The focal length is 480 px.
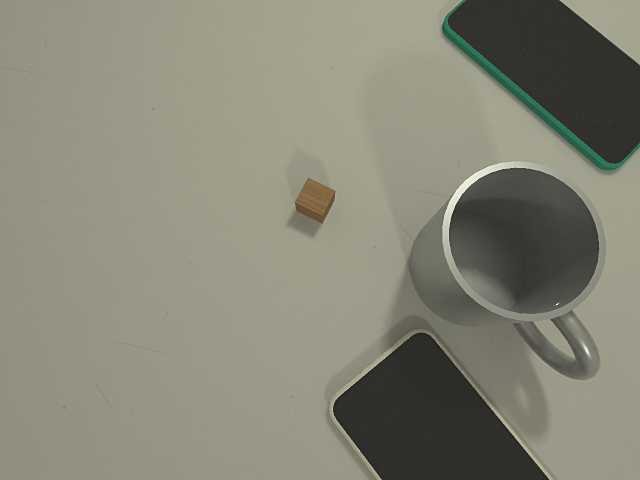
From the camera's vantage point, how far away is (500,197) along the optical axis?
0.838 ft

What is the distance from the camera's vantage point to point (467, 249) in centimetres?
28.2

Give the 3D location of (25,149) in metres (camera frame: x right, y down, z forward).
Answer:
(-0.186, -0.057, 0.300)

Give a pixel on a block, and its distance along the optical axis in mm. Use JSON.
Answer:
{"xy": [315, 200], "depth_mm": 272}

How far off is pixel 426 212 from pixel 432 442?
0.429 feet

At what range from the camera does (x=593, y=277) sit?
0.204m

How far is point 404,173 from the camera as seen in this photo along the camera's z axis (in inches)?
11.68

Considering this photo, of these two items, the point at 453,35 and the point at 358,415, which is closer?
the point at 358,415

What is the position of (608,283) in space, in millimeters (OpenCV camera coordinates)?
(171, 26, 282)

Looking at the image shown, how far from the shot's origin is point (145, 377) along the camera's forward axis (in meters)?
0.271

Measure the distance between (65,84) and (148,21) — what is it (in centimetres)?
6.9

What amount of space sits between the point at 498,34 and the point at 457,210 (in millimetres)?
123

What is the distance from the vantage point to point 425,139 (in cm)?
30.1

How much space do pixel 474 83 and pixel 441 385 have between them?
0.626 feet

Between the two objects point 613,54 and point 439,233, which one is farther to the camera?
point 613,54

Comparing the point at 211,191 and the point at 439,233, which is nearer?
the point at 439,233

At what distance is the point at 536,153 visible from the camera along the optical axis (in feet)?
0.982

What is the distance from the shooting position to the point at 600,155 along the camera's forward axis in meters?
0.290
